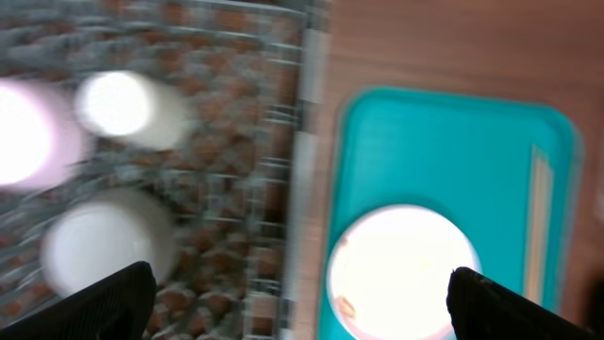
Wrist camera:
[INFO] distance between the grey-white bowl near x=109, y=246 and the spot at pixel x=379, y=245 (cm): 30.2
[INFO] the white cup near x=124, y=105 distance to camera (cm): 25.9
[INFO] the grey-white bowl near x=109, y=246 camera range (cm): 28.5
[INFO] farther from camera (the spot at pixel x=159, y=222 vs the spot at pixel x=312, y=130): spot at pixel x=312, y=130
[INFO] farther target (the pink bowl near x=24, y=133, the spot at pixel x=379, y=245): spot at pixel x=379, y=245
[INFO] lens-to-spot at pixel x=477, y=310 distance (cm): 8.1
[INFO] the spot at pixel x=411, y=178 distance from lens (cm): 39.6
